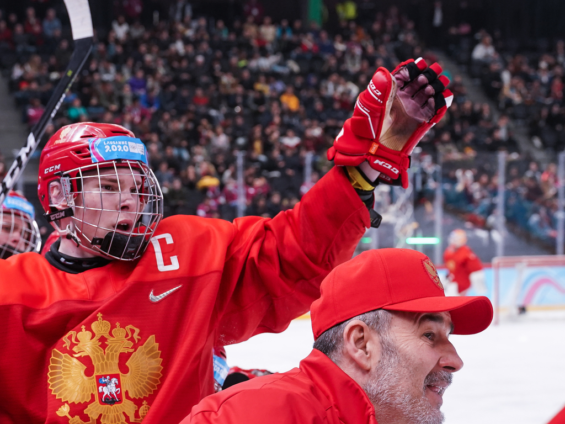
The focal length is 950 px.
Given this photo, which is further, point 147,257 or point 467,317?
point 147,257

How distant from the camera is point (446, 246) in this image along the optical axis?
39.5 ft

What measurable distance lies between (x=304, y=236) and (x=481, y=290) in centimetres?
975

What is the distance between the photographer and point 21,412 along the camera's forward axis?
189cm

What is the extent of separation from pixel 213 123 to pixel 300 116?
1942 mm

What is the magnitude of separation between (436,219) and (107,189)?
10301 millimetres

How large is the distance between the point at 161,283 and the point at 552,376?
20.2ft

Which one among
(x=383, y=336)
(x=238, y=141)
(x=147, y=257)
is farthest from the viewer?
(x=238, y=141)

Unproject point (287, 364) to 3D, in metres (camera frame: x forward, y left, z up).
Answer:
(7.97, -0.04, -1.28)

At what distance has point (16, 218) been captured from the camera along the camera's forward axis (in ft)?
11.8

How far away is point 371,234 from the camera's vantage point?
11.6 m

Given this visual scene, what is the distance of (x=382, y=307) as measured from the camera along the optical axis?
4.59 ft

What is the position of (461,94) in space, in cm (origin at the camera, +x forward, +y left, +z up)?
(2039, -376, 246)

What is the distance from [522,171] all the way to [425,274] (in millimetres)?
11805

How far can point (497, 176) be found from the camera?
497 inches

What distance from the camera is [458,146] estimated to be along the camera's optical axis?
57.6 ft

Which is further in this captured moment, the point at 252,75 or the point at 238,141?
the point at 252,75

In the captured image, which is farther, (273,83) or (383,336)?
(273,83)

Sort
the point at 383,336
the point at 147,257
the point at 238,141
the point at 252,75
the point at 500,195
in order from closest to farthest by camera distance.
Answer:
1. the point at 383,336
2. the point at 147,257
3. the point at 500,195
4. the point at 238,141
5. the point at 252,75

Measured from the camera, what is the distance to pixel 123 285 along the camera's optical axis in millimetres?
1971

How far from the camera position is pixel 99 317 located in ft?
6.32

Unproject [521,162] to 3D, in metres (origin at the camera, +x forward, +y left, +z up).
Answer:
(12.89, -3.17, 0.65)

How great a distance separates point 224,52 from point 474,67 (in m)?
5.78
